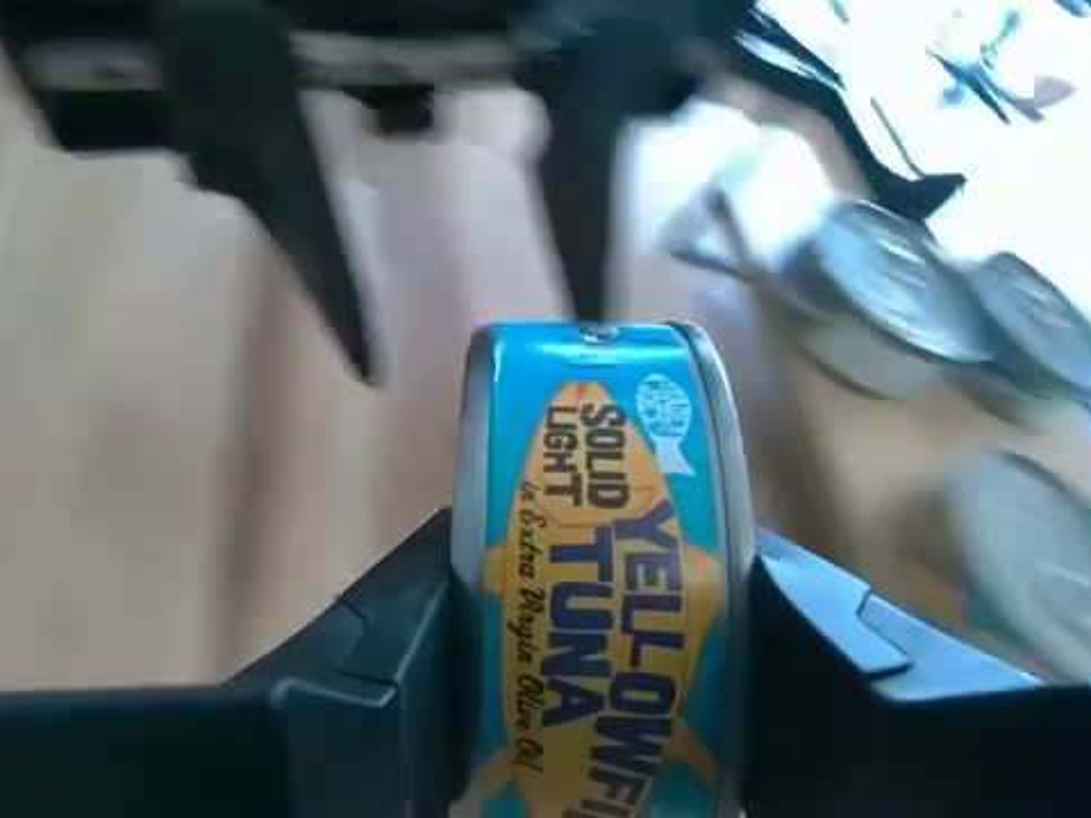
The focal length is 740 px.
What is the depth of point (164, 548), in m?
0.201
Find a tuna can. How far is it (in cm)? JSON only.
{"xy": [598, 523], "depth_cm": 8.0}
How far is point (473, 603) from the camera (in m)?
0.079
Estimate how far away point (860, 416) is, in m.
0.293
